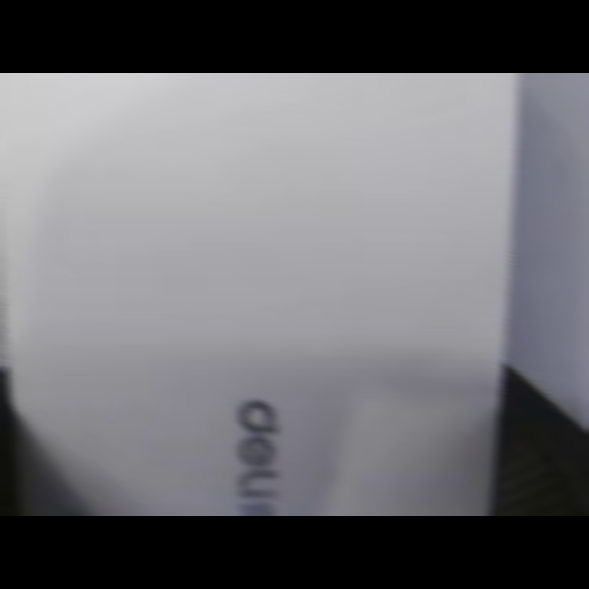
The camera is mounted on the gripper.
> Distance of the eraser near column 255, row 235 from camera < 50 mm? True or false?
False
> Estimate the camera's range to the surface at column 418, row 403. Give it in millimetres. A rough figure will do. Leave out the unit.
100
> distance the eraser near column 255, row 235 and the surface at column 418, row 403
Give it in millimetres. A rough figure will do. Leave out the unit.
29
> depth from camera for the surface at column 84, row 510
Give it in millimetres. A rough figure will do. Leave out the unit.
103
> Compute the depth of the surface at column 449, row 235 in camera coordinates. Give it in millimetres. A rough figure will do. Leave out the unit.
94
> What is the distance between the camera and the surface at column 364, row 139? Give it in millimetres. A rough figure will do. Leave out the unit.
90
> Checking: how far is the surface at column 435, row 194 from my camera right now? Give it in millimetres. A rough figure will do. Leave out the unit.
92
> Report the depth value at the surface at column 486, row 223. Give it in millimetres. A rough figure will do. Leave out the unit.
94
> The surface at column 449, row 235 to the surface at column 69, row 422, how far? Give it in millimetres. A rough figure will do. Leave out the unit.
51
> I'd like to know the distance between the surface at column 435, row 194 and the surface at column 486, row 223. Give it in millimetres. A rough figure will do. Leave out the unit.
7
